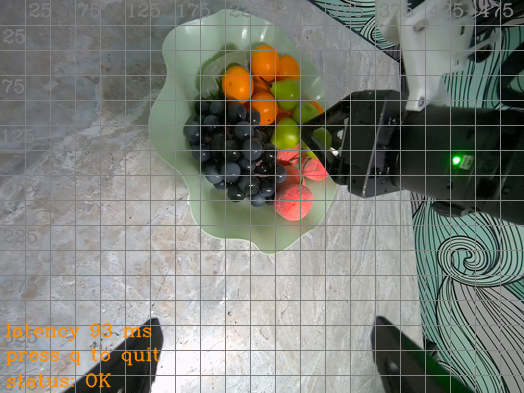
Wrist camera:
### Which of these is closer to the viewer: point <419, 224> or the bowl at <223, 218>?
The bowl at <223, 218>

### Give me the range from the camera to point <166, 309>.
About 8.6 inches

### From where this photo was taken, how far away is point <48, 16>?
About 7.4 inches

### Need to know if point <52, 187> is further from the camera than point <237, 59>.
No

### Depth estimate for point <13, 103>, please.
About 6.8 inches

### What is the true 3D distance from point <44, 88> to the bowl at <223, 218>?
About 6.8 inches

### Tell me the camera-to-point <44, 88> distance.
About 7.2 inches

